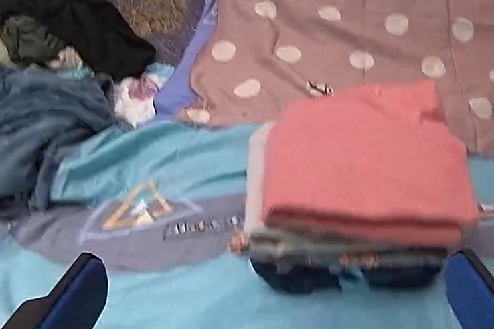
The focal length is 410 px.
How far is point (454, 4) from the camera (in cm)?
110.8
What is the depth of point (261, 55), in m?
1.13
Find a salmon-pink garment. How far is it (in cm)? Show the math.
Location: (370, 164)
Edge pixels: (265, 163), (467, 163)
Size in pixels = 467 − 265 = 202 px
Physical size ≈ 19.8 cm
Depth = focal length × physical size ÷ size in pixels = 410 × 19.8 ÷ 202 = 40.2 cm
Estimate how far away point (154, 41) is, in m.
1.23
